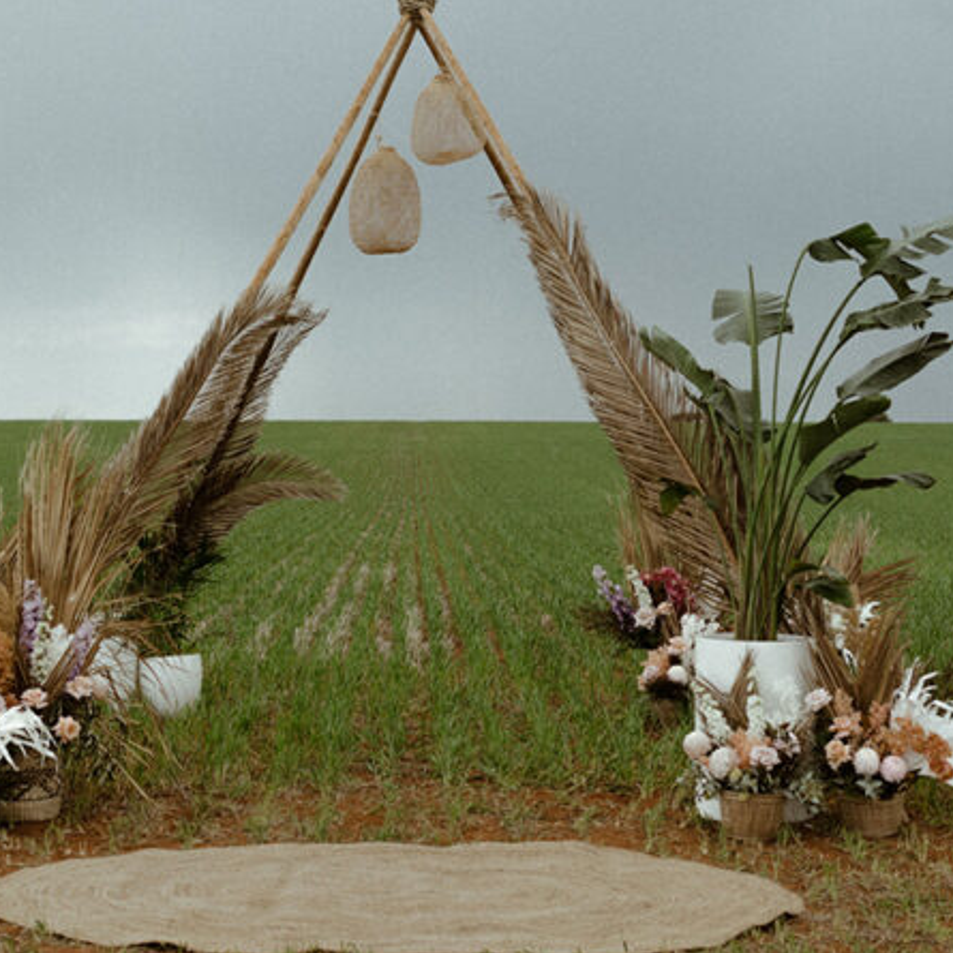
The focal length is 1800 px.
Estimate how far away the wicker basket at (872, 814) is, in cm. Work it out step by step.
Edges: (838, 815), (908, 820)
Actual size ~ 34.7 cm
Apparent size = sqrt((908 - 838)**2 + (820 - 815)**2) = 70 px
Depth = focal length * actual size / apparent size = 1800 * 34.7 / 70 = 892.3 cm
